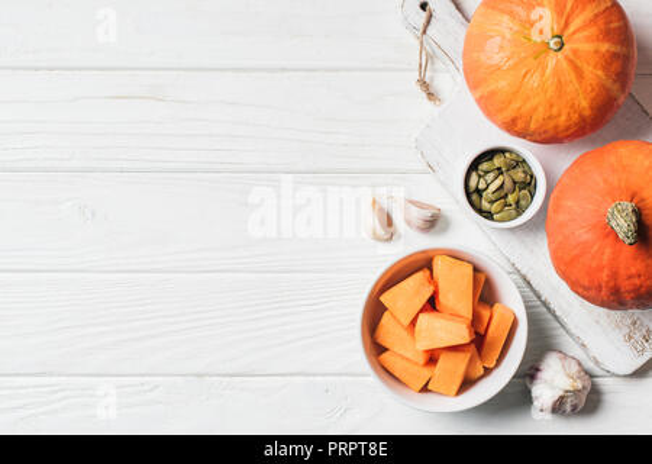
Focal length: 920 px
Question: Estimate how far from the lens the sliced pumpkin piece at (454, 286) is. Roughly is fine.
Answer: 34 inches

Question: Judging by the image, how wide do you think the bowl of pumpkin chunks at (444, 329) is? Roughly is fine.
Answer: 6 inches

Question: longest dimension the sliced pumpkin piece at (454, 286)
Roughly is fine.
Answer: 2 inches

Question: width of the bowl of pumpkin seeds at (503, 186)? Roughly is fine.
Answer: 3 inches

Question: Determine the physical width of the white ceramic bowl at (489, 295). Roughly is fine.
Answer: 6 inches

